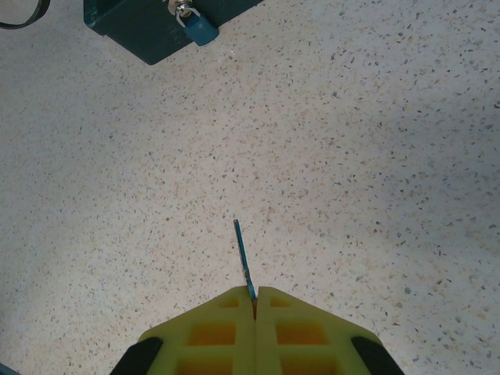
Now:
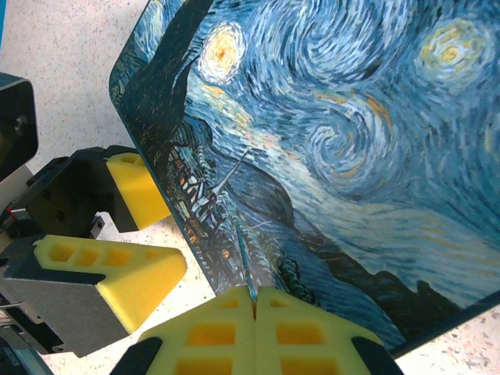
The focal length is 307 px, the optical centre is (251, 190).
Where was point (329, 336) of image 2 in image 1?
on the gripper
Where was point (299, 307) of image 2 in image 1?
on the gripper
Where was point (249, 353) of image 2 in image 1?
on the gripper
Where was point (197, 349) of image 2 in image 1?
on the gripper
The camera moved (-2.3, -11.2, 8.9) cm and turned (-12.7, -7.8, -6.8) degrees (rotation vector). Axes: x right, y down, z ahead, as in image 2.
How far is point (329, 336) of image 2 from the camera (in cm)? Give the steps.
Match in image 1: it moves with the camera, so can't triangulate
Depth by eye ≈ 6.5 cm
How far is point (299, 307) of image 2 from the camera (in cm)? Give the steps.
Match in image 1: it moves with the camera, so can't triangulate
Depth by eye ≈ 7.7 cm
